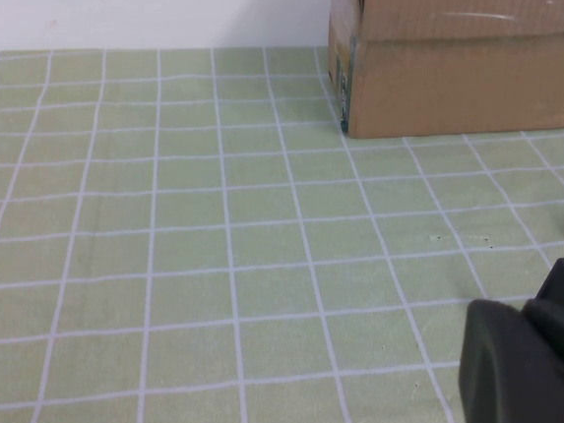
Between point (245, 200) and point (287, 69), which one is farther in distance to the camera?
point (287, 69)

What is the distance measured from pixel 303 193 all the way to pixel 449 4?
0.519 feet

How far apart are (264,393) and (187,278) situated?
0.302 feet

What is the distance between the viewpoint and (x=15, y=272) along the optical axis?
0.360 meters

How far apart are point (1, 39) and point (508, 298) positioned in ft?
1.616

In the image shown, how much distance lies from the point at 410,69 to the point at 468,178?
3.52 inches

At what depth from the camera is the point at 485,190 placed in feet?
1.399

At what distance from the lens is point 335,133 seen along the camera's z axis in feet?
1.578

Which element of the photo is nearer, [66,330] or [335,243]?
[66,330]

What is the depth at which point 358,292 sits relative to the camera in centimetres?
35.0

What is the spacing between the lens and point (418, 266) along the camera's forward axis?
0.367 m

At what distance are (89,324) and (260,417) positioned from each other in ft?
0.366

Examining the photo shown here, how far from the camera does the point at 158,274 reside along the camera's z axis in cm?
36.0

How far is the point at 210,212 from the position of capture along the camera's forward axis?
0.404m

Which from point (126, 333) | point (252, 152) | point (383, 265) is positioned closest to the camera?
point (126, 333)

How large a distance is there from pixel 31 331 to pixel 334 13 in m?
0.337

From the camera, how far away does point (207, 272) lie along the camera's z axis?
0.362m

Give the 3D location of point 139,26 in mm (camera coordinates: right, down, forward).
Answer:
(-132, -172, 561)

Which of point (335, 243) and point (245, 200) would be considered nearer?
point (335, 243)

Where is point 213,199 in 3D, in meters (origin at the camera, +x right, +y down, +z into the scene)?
(-0.048, -0.009, 0.416)

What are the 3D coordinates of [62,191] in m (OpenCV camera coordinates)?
(-0.153, -0.014, 0.419)

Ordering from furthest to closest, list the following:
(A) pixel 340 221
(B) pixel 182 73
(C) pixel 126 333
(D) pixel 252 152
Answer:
(B) pixel 182 73
(D) pixel 252 152
(A) pixel 340 221
(C) pixel 126 333

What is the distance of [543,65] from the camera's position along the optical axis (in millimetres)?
441
